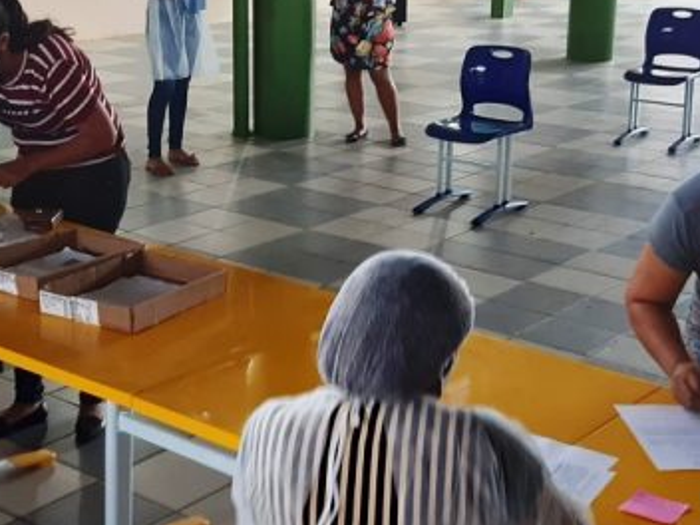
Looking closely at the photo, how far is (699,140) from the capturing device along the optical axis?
9386 millimetres

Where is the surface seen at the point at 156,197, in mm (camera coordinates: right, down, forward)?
(-1112, -371, 7657)

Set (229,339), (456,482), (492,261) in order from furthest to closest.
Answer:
1. (492,261)
2. (229,339)
3. (456,482)

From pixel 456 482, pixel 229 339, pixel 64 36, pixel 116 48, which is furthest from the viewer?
pixel 116 48

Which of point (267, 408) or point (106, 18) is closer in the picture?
point (267, 408)

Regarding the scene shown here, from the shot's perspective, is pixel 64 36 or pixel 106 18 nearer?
pixel 64 36

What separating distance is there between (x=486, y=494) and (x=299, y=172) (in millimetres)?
6450

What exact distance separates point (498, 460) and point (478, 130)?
5.36 metres

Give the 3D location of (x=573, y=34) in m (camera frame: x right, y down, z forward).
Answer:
(2.08, -2.12, 12.52)

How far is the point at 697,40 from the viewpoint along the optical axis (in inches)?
367

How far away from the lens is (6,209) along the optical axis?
4409mm

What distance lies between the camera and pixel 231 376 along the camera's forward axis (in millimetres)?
3140

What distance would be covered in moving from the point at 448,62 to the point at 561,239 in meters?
5.56

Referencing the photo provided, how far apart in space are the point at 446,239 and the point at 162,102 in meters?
2.26

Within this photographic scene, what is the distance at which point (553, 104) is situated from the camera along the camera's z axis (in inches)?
418

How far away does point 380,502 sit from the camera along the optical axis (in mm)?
1960

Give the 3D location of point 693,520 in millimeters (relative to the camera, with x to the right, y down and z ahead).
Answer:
(624, 468, 2512)

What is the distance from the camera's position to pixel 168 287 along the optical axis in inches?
144

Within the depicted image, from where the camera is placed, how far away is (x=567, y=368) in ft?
10.7

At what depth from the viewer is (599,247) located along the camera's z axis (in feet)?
22.9

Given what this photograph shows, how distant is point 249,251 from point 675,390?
12.7ft

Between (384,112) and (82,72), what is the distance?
4.91m

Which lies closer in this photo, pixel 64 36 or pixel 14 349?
pixel 14 349
